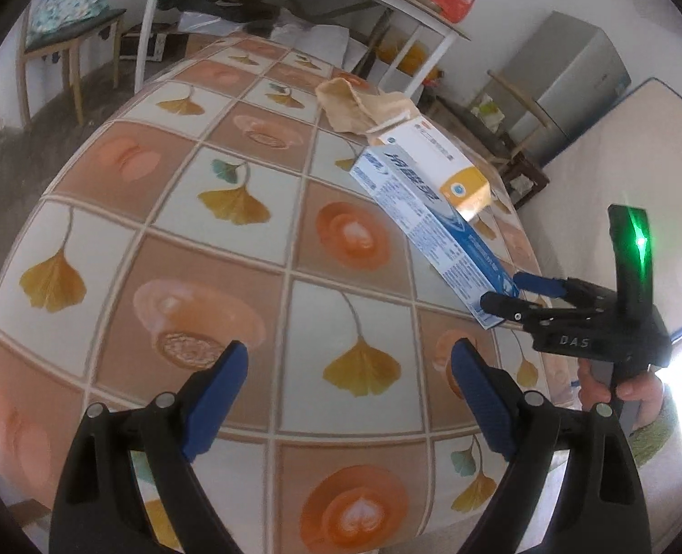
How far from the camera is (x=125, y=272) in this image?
128mm

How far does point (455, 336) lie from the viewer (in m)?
0.223

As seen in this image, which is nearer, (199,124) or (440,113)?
(199,124)

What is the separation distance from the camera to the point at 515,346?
25.7cm

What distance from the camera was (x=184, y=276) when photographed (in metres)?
0.148

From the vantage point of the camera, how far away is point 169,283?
0.141 metres

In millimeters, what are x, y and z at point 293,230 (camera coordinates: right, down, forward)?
(-35, -35, 205)

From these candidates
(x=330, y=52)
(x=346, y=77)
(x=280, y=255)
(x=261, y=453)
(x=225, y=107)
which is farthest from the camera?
(x=330, y=52)

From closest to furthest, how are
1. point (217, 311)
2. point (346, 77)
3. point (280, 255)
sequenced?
point (217, 311), point (280, 255), point (346, 77)

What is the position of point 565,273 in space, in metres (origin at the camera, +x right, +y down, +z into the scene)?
(1.332, -0.010, 1.267)

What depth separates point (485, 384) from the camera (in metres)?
0.079

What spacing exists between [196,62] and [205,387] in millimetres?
426

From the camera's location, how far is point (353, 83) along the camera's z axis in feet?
1.488

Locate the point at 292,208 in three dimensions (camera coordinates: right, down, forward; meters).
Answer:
(-0.039, -0.054, 0.215)

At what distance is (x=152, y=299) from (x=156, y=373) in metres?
0.042

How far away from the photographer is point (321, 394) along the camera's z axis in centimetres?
15.1

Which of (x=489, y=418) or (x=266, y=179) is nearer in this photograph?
(x=489, y=418)

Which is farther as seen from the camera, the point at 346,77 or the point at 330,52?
the point at 330,52

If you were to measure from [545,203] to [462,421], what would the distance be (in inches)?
75.15

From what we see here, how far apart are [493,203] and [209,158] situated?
448 millimetres

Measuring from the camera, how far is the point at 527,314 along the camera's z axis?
0.172 m

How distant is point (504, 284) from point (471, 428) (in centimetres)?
13.9

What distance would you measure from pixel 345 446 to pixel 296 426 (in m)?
0.031
